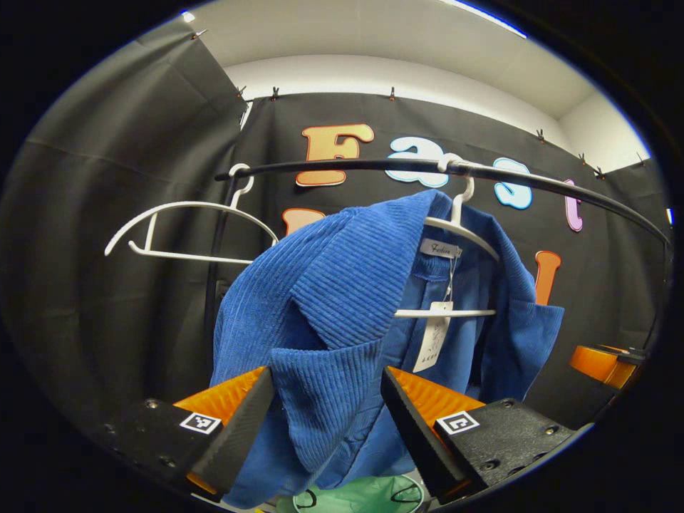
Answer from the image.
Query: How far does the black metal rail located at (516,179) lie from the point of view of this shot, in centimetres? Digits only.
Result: 17.9
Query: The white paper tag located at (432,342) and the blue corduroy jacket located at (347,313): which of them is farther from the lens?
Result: white paper tag
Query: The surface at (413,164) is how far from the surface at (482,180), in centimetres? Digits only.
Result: 62.5
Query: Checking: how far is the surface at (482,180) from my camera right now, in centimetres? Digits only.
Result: 65.0
